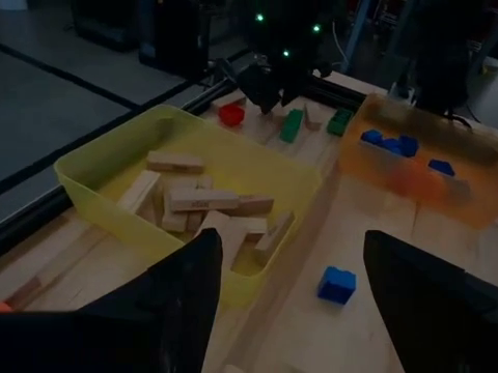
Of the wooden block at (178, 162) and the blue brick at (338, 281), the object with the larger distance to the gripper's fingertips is the wooden block.
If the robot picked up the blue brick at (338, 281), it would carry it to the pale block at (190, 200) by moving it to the left in the frame.
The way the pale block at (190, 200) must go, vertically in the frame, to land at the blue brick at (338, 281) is down.
